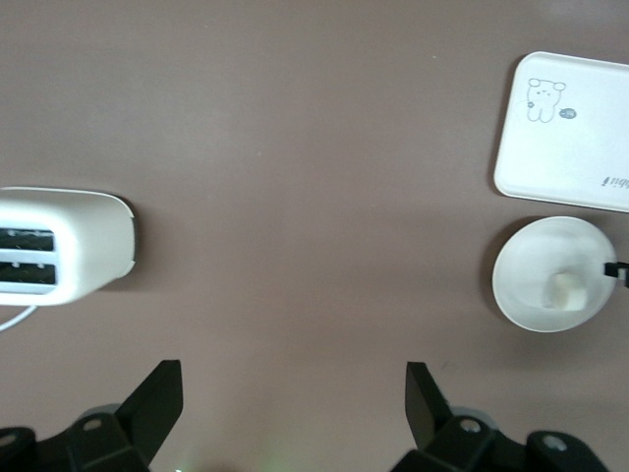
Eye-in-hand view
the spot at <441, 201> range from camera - 0.620 meters
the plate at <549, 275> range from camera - 0.650 meters
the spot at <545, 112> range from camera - 0.598 meters
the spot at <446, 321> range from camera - 0.659 meters
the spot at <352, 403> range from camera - 0.679 meters
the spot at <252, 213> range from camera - 0.610 meters
